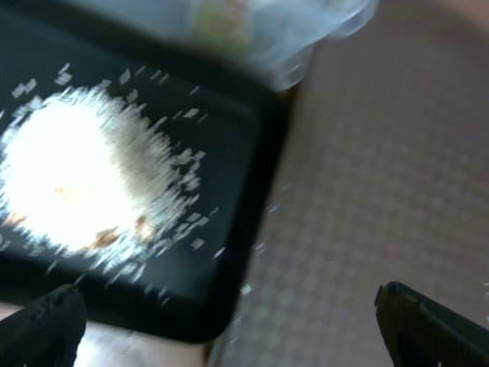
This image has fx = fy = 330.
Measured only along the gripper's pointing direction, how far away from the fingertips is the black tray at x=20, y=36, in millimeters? Approx. 180 millimeters.
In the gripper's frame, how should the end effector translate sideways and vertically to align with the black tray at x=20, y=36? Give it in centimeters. Left 14.5 centimeters, up 6.4 centimeters.
